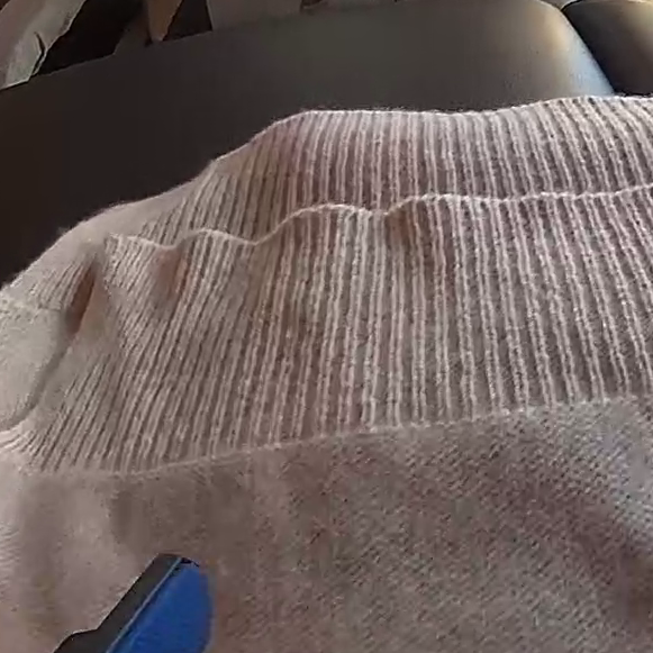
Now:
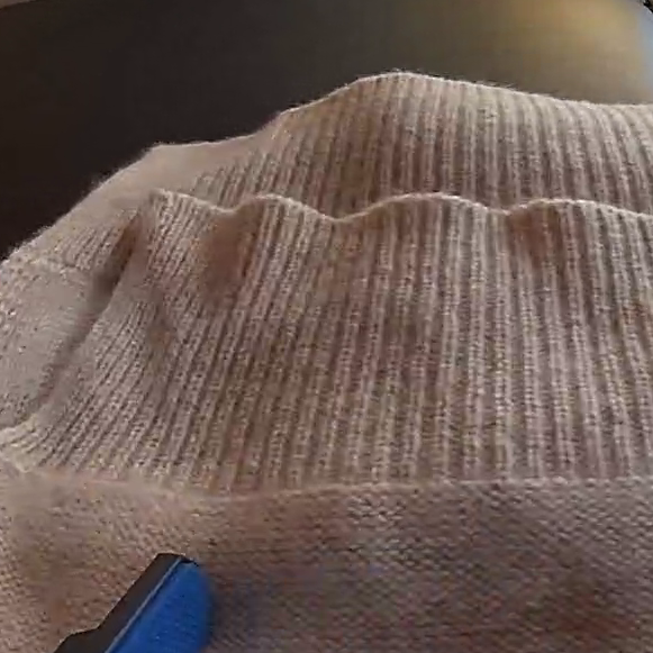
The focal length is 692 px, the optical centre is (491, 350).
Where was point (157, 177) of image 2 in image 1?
[111, 225]
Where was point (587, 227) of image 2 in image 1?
[452, 215]
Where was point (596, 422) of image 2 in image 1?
[446, 374]
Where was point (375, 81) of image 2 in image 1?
[287, 122]
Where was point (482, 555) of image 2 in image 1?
[357, 490]
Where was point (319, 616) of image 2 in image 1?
[235, 552]
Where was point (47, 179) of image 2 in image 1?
[26, 243]
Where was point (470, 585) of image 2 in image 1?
[348, 515]
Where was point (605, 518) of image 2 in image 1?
[456, 451]
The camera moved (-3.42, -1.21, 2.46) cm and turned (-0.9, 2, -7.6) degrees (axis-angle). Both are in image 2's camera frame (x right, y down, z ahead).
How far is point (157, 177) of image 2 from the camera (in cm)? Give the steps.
Match in image 1: (111, 225)
Lens distortion: too large to triangulate
Depth by eye ≈ 17.2 cm
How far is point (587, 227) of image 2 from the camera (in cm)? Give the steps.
Match in image 1: (452, 215)
Lens distortion: small
Without the rotation = (452, 215) rotated by (0.9, -2, 7.6) degrees = (447, 198)
Disparity in x = 447 - 587 = -140 px
Pixels from centre = 447 - 491 = -44 px
Depth = (focal length * move right - pixels from centre * move ahead) / disparity = (692 * (-3.42) - (-44) * 2.46) / (-140) = (-2366.64 - (-108.24)) / (-140) = -2258.4 / (-140) = 16.1 cm
